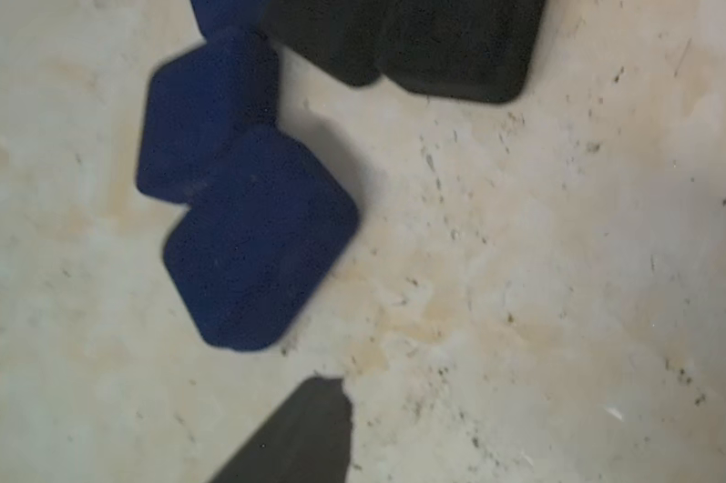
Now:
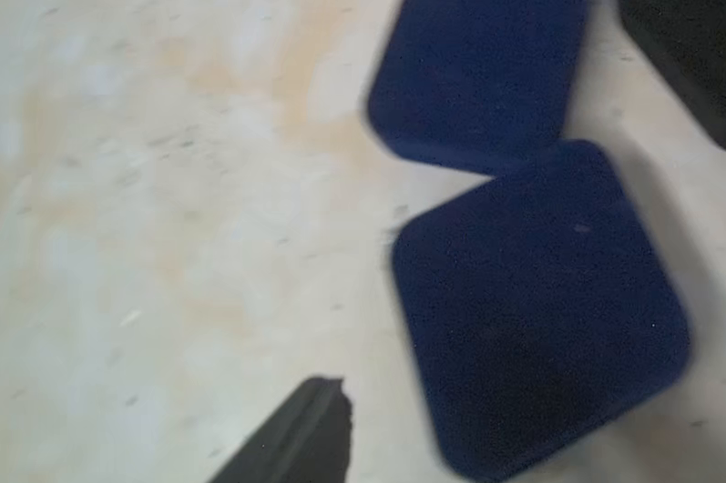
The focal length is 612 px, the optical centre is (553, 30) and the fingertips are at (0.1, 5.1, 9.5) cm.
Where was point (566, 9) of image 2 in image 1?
[234, 58]
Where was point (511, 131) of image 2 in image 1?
[214, 147]
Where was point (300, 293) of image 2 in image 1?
[150, 318]
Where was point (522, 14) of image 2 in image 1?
[211, 75]
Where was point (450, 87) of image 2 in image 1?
[179, 143]
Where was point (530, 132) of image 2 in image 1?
[226, 141]
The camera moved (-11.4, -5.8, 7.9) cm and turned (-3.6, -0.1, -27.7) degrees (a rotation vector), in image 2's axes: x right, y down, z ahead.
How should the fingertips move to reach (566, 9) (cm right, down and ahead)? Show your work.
Same point in image 1: (234, 58)
Lens distortion: small
Without the rotation = (234, 58) rotated by (3.6, 0.1, 27.7) degrees = (266, -131)
Disparity in x = 266 - 566 = -300 px
Pixels from centre = 266 - 553 = -287 px
Depth = (focal length · move right - pixels from centre · move ahead) / disparity = (612 · (-11.4) - (-287) · 7.9) / (-300) = (-6976.8 - (-2267.3)) / (-300) = -4709.5 / (-300) = 15.7 cm
Right of the camera = (x - centre x) · depth / focal length = (566 - 553) · 15.7 / 612 = 0.3 cm
Down from the camera = (y - centre y) · depth / focal length = (9 - 30) · 15.7 / 612 = -0.5 cm
Offset = (right, down, depth) - fingertips = (0.3, -0.5, 15.7) - (0.1, 5.1, 9.5) = (0.2, -5.6, 6.2) cm
Would closing now pinch that exact spot? no
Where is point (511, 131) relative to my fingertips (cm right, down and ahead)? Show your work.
Same point in image 1: (214, 147)
Lens distortion: small
Without the rotation = (214, 147) rotated by (3.6, 0.1, 27.7) degrees = (209, -61)
Disparity in x = 209 - 511 = -302 px
Pixels from centre = 209 - 553 = -344 px
Depth = (focal length · move right - pixels from centre · move ahead) / disparity = (612 · (-11.4) - (-344) · 7.9) / (-302) = (-6976.8 - (-2717.6)) / (-302) = -4259.2 / (-302) = 14.1 cm
Right of the camera = (x - centre x) · depth / focal length = (511 - 553) · 14.1 / 612 = -1.0 cm
Down from the camera = (y - centre y) · depth / focal length = (131 - 30) · 14.1 / 612 = 2.3 cm
Offset = (right, down, depth) - fingertips = (-1.0, 2.3, 14.1) - (0.1, 5.1, 9.5) = (-1.1, -2.8, 4.6) cm
Would closing now pinch that exact spot? no
